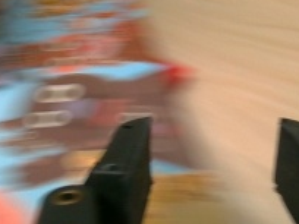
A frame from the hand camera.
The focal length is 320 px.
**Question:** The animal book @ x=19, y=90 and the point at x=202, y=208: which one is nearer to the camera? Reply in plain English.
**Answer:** Looking at the animal book @ x=19, y=90 and the point at x=202, y=208, what sits nearer the lens is the point at x=202, y=208.

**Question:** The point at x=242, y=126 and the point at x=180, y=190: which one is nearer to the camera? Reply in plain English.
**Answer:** Looking at the point at x=242, y=126 and the point at x=180, y=190, what sits nearer the lens is the point at x=180, y=190.

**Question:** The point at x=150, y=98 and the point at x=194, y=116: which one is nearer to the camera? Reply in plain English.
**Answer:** Looking at the point at x=150, y=98 and the point at x=194, y=116, what sits nearer the lens is the point at x=150, y=98.

